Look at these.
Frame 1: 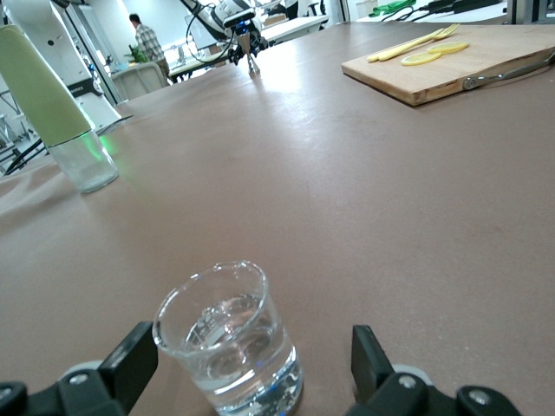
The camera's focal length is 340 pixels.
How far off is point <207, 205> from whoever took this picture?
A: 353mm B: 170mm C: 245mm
A
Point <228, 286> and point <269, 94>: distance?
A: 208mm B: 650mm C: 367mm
B
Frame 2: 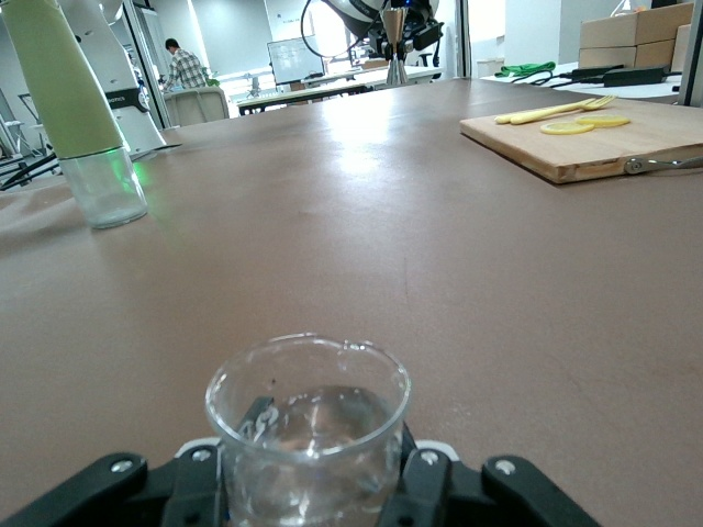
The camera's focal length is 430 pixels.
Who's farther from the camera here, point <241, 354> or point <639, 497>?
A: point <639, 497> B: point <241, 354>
B
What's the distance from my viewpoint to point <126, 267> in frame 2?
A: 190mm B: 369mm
B
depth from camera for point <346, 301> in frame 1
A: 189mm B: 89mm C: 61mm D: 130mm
A
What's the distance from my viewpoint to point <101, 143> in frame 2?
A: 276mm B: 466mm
B
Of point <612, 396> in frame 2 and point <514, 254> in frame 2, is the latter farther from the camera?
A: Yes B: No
A
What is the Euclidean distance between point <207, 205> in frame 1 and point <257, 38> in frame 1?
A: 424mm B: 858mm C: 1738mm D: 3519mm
B
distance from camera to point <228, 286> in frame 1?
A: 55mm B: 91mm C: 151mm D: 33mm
C
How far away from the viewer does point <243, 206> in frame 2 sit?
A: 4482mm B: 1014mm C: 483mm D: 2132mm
C
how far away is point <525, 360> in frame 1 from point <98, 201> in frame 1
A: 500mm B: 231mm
A
